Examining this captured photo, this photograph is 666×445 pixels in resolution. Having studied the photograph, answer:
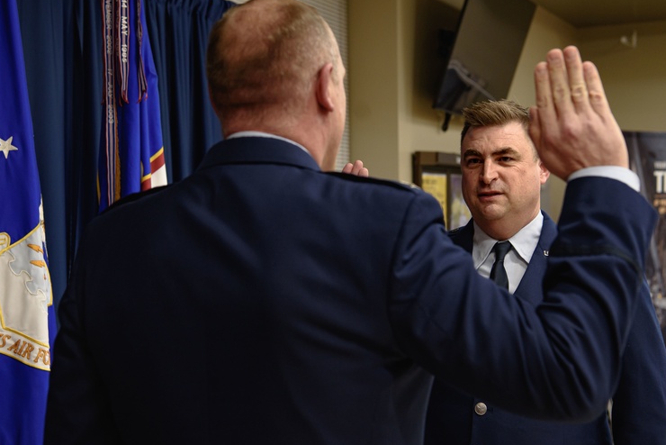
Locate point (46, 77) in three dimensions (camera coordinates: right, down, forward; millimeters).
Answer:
(-1015, -515, 3085)

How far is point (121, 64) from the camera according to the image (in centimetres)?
264

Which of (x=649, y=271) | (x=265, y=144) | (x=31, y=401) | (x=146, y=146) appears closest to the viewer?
(x=265, y=144)

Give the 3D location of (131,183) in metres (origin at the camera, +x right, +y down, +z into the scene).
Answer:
(-0.64, -0.12, 2.78)

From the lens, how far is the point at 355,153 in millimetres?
5333

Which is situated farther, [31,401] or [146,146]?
[146,146]

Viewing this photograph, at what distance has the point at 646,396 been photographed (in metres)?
1.72

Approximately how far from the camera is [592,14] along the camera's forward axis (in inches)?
295

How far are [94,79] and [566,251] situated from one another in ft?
8.51

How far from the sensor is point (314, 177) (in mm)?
1041

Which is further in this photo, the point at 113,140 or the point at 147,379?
the point at 113,140

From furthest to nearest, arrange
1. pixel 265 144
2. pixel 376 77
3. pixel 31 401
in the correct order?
pixel 376 77
pixel 31 401
pixel 265 144

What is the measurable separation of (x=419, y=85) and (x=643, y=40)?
11.0ft

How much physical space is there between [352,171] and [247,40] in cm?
53

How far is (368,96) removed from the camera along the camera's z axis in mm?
5271

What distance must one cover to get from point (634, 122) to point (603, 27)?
0.91 meters

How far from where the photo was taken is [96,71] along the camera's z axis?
3.25 m

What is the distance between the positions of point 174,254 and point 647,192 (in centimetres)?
581

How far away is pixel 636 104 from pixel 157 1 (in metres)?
5.36

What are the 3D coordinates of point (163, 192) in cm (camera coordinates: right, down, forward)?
(-22, -4, 111)

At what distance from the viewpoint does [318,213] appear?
1.01 metres

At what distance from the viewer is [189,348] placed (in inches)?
40.7

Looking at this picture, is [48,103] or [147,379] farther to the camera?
[48,103]
